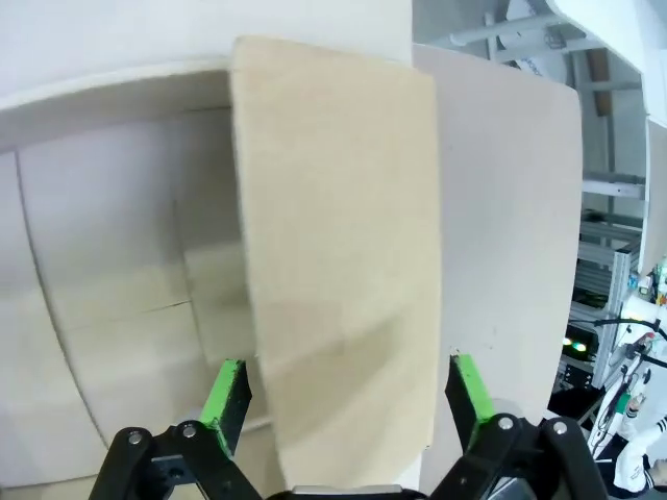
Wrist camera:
Seen from the camera, of pixel (x=26, y=202) and pixel (x=652, y=232) the further one is pixel (x=652, y=232).
From the camera's viewpoint, the closer of pixel (x=90, y=358) and pixel (x=288, y=171) is pixel (x=288, y=171).
Pixel (x=570, y=179) lies at roughly 45 centimetres from the camera.
Seen from the camera, pixel (x=229, y=16) lies at a depth of 12 centimetres.
The camera sees pixel (x=42, y=106) at a depth of 11 centimetres.
Pixel (x=652, y=232) and pixel (x=42, y=106) are 159 centimetres apart.
Straight-line distance, pixel (x=288, y=171) to pixel (x=570, y=179): 49 centimetres.
